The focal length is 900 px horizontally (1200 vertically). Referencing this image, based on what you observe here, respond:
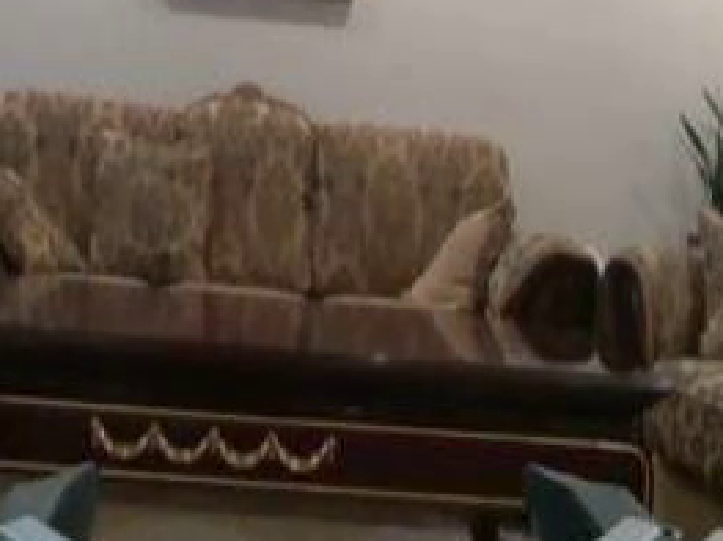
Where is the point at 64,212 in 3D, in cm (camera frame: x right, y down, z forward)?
(-111.6, -16.4, 322.8)

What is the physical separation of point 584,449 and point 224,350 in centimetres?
68.8

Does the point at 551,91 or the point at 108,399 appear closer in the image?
the point at 108,399

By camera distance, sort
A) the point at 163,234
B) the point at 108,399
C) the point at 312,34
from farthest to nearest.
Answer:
the point at 312,34 → the point at 163,234 → the point at 108,399

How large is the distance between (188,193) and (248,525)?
1078 mm

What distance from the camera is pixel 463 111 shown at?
3793 millimetres

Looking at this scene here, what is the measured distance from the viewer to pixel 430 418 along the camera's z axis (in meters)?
1.696

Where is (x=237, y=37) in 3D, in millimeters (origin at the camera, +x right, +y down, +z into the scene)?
(-523, -734, 3637)

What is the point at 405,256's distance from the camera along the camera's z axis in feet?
11.174

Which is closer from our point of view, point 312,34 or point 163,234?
point 163,234

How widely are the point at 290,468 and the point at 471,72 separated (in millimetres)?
2381

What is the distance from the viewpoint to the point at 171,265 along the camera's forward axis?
10.294ft

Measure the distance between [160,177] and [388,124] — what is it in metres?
0.922

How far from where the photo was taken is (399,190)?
342.8 cm

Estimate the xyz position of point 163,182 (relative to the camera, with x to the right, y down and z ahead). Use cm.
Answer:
(-72.6, -24.3, 317.1)

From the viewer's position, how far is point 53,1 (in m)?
3.510

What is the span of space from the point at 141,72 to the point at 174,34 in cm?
18.2

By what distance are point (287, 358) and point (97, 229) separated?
169.0 centimetres

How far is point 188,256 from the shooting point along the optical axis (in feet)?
10.448

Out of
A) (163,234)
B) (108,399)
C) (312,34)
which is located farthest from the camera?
(312,34)

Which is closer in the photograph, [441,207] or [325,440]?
[325,440]

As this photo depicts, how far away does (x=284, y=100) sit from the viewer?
12.013 ft

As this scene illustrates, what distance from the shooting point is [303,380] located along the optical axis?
1.655m
